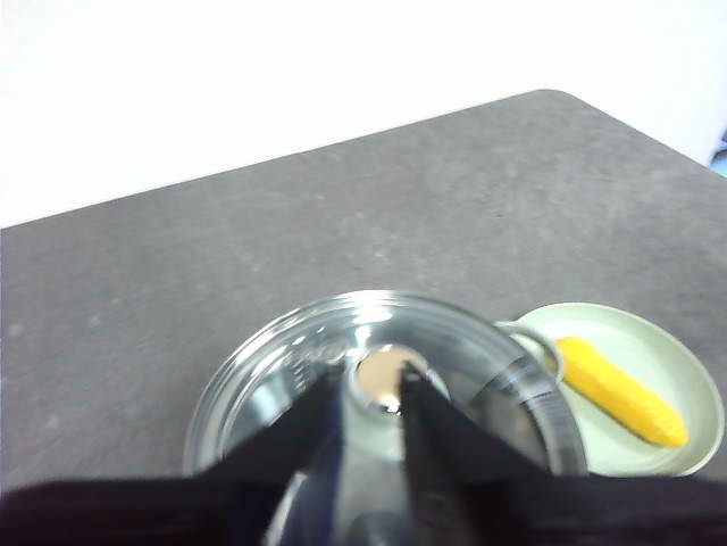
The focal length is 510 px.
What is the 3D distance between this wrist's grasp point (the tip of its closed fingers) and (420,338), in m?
0.27

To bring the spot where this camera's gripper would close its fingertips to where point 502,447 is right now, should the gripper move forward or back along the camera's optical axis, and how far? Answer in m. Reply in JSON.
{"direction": "back", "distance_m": 0.045}

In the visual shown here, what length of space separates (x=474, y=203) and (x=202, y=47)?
0.42m

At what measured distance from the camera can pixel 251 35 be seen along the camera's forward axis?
70.1cm

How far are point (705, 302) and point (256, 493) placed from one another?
26.19 inches

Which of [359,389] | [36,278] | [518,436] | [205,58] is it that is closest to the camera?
[359,389]

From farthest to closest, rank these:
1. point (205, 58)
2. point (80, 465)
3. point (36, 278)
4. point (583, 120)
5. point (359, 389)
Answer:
point (583, 120) → point (205, 58) → point (36, 278) → point (80, 465) → point (359, 389)

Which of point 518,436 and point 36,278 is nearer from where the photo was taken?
point 518,436

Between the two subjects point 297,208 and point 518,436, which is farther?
point 297,208

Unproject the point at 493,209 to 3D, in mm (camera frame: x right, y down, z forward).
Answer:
(171, -90, 727)

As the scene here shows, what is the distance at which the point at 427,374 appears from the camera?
30.0cm

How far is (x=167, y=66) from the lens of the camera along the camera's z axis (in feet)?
2.20

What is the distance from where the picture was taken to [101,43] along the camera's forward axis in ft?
2.03

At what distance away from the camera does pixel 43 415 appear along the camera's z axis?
19.23 inches

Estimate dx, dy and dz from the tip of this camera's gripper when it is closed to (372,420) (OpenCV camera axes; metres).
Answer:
(0.000, 0.053, 0.147)

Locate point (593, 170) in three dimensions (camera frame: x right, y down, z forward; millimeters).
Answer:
(343, -161, 803)

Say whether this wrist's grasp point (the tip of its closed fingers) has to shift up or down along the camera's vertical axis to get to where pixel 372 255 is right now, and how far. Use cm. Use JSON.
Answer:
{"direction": "up", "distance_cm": 5.0}

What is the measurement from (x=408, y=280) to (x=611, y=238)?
0.927ft

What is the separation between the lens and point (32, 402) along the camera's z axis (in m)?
0.50

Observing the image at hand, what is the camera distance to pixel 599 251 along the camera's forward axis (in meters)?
0.66

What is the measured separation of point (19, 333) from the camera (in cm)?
56.1

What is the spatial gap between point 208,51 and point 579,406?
61.9 centimetres

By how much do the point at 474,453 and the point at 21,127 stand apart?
0.73m

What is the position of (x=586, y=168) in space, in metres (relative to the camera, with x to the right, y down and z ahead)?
(0.333, -0.162, 0.803)

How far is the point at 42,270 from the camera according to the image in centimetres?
63.3

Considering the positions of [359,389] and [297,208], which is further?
[297,208]

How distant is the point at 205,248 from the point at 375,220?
0.23 metres
